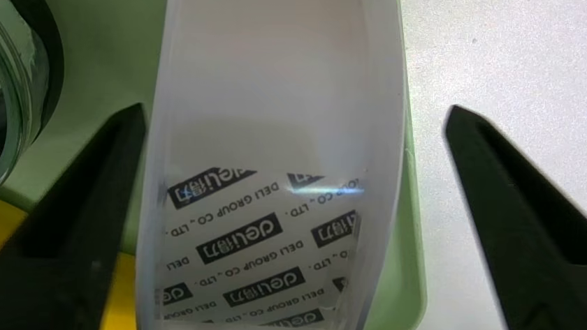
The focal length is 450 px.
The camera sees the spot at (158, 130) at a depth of 6.8 cm.
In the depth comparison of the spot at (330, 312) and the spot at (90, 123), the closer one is the spot at (330, 312).
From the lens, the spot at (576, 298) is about 7.1 cm away.
